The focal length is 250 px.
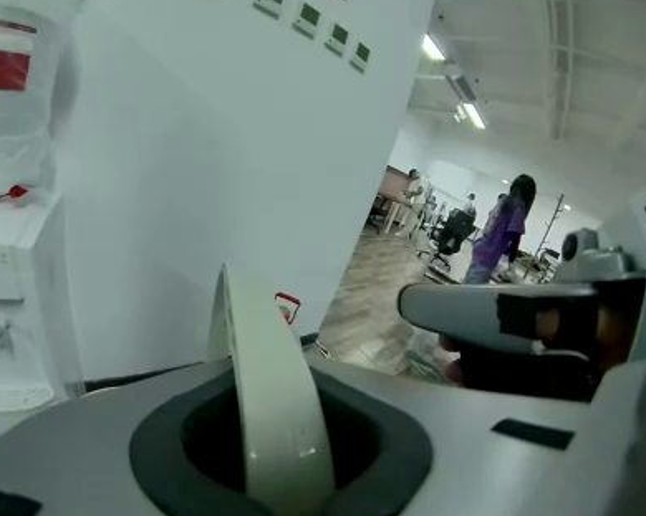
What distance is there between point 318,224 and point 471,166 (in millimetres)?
4735

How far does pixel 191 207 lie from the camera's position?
587mm

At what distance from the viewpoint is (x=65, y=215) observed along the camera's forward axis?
372mm

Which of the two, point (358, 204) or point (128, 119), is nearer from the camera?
point (128, 119)

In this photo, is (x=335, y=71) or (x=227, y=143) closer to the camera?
(x=227, y=143)

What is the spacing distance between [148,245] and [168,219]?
0.302 ft

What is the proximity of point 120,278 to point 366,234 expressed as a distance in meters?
3.939

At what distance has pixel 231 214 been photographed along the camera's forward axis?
0.680m

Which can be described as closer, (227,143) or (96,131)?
(96,131)

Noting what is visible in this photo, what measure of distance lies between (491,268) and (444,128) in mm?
3953

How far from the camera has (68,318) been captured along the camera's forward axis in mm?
441

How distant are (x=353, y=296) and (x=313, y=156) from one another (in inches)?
59.62

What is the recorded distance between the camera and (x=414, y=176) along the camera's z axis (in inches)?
171.17

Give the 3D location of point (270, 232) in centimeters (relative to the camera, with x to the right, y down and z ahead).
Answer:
(-17.3, -8.6, 81.9)

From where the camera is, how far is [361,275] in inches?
101.40

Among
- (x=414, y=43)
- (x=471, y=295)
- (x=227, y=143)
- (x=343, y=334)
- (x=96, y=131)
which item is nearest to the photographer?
(x=471, y=295)

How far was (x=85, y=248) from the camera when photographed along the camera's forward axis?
43.8 centimetres

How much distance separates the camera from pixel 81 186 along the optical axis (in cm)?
37.4

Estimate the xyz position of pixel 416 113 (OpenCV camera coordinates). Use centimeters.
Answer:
(174.4, -251.4, 400.8)

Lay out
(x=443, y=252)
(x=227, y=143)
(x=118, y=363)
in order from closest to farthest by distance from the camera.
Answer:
1. (x=227, y=143)
2. (x=118, y=363)
3. (x=443, y=252)

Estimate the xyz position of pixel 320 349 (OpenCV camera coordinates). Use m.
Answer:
(-0.004, 0.527, 1.405)

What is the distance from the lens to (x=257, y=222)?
2.497 feet

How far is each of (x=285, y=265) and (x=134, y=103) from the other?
0.723 metres
